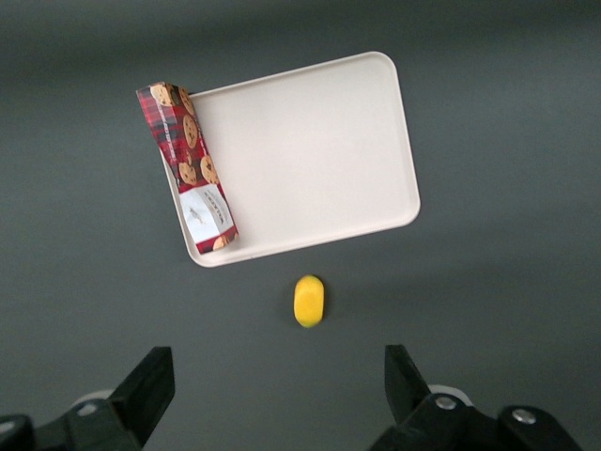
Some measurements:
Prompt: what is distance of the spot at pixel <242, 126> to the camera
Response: Approximately 554 mm.

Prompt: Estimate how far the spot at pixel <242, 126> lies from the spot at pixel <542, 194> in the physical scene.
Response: Approximately 474 mm.

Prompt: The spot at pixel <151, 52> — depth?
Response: Approximately 540 mm.

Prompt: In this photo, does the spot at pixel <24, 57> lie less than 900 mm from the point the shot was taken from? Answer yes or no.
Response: Yes.

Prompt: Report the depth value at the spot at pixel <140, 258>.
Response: Approximately 584 mm.

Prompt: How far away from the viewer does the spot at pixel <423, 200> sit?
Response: Approximately 565 mm.

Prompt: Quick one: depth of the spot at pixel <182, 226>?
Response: Approximately 574 mm.

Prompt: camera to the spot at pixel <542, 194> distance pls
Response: Approximately 560 mm.

